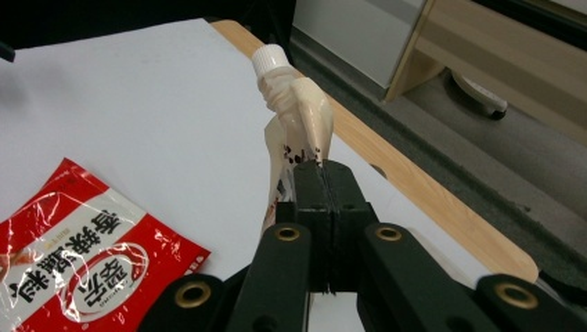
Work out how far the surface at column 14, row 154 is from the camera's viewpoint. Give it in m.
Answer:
Roughly 0.39 m
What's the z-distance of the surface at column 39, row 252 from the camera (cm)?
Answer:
Roughly 31 cm
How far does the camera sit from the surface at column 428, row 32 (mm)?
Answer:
Roughly 1320 mm
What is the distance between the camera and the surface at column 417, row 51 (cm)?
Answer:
Roughly 146 cm
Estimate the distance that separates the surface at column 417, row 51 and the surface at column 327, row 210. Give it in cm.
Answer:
Roughly 161 cm
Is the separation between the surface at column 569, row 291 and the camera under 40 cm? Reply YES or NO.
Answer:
NO
